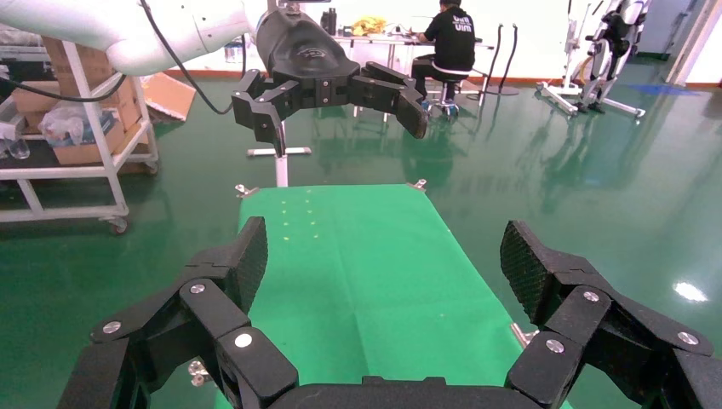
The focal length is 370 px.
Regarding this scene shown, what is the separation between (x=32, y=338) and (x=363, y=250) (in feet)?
4.583

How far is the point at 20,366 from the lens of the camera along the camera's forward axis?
1.297 m

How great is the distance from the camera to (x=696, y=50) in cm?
429.1

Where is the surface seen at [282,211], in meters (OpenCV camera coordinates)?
(-0.224, 0.008, 1.027)

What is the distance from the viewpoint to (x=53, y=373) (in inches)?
50.27

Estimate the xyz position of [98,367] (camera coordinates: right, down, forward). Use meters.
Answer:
(-0.054, 0.032, 0.075)

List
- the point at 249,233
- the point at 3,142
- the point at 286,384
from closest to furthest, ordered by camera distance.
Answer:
the point at 286,384
the point at 249,233
the point at 3,142

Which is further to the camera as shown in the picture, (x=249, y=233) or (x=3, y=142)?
(x=3, y=142)

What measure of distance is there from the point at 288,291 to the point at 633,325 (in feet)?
2.427

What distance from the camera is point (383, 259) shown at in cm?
86.5

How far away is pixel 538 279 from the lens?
0.390 feet

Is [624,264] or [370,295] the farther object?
[624,264]

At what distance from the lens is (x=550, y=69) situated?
13.586 feet

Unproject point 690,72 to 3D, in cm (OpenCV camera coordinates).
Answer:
(392.0, -163.7, 440.7)

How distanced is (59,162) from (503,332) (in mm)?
2024

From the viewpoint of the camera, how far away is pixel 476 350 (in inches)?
26.14

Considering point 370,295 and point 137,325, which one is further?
point 370,295

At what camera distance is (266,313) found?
736mm

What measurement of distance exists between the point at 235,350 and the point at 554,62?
4.853m

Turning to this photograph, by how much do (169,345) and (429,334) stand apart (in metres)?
0.653

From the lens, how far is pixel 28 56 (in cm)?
176.9

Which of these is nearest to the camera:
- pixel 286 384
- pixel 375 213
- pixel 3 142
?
pixel 286 384

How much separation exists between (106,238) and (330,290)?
1.659 metres
